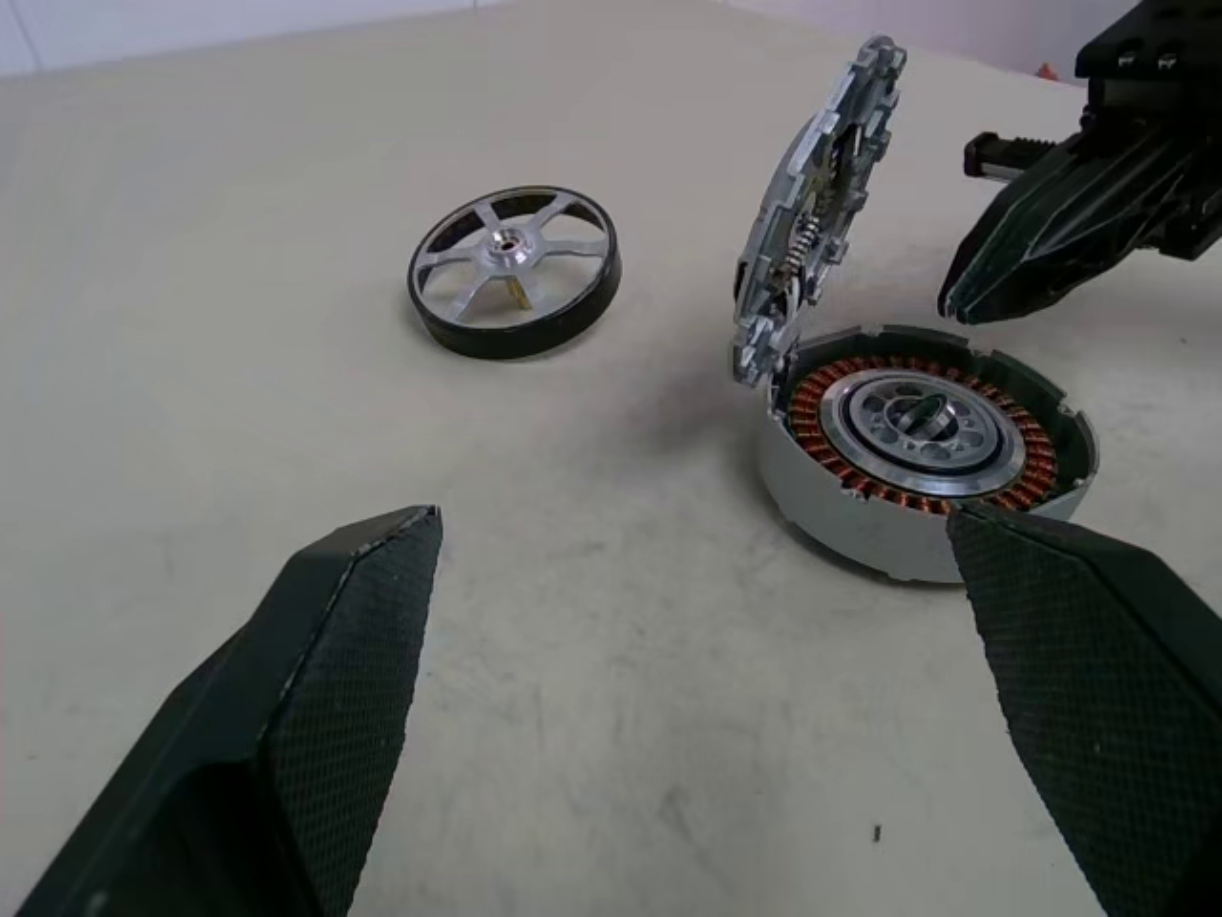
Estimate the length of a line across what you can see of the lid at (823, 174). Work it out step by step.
Actual span: about 7.5 cm
Opposite edges: (741, 381), (880, 35)
Span in the image = sqrt((880 - 741)^2 + (381 - 35)^2) = 373 px
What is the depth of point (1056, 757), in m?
0.08
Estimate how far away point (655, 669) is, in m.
0.17
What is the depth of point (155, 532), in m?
0.20
